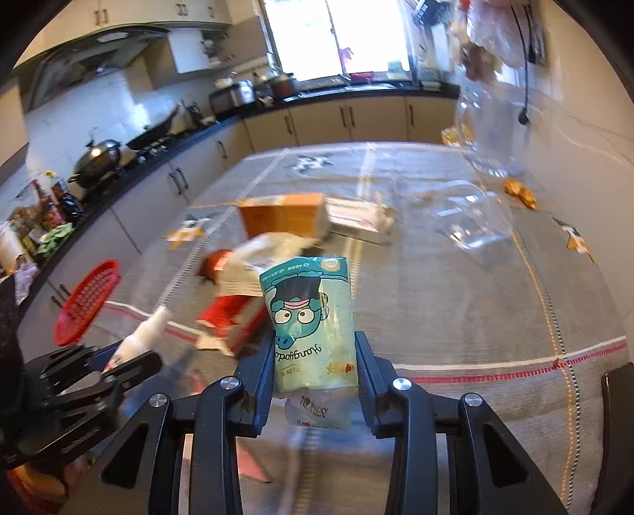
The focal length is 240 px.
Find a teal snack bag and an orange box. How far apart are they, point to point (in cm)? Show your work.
Teal snack bag: at (307, 292), depth: about 11.7 cm
Orange box: at (296, 213), depth: about 25.8 cm
Difference in the image plane: about 7.6 cm
Depth difference = 25.8 - 11.7 = 14.1 cm
Total distance = sqrt(difference in the image plane^2 + depth difference^2) = sqrt(7.6^2 + 14.1^2) = 16.0 cm
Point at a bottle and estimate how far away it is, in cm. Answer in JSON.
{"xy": [148, 333], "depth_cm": 15.5}
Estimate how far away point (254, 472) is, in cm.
11.8
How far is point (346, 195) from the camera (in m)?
0.34
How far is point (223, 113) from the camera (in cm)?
138.5
